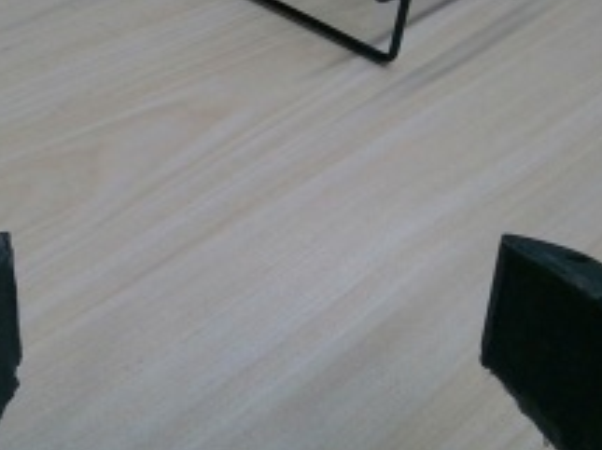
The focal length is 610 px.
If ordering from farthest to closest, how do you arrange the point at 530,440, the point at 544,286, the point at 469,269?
the point at 469,269
the point at 530,440
the point at 544,286

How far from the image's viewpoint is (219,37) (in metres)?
0.295

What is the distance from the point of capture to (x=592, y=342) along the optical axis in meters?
0.084

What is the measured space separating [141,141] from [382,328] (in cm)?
11.9

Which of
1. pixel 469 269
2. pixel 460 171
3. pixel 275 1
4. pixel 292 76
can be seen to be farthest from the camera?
pixel 275 1

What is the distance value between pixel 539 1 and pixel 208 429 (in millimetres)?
289

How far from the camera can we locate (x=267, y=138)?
0.808 feet

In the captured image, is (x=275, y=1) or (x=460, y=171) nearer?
(x=460, y=171)

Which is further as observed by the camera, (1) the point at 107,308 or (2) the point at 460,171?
(2) the point at 460,171

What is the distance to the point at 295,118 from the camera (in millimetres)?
257

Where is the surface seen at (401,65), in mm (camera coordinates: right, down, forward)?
(45, -73, 290)

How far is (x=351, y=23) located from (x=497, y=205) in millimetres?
131

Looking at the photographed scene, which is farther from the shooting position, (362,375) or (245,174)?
(245,174)

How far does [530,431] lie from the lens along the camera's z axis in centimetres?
17.5

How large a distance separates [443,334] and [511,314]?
0.316 ft

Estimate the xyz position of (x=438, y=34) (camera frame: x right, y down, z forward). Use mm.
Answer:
(65, -93, 312)

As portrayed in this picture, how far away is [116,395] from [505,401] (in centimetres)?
10.9

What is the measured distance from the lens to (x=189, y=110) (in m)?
0.255

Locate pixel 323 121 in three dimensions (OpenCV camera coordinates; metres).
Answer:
(0.008, -0.043, 0.257)

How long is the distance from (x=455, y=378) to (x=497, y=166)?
98 millimetres

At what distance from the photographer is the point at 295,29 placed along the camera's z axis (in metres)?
0.305

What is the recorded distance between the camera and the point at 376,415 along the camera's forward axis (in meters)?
0.172

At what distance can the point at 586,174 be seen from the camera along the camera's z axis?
0.250m
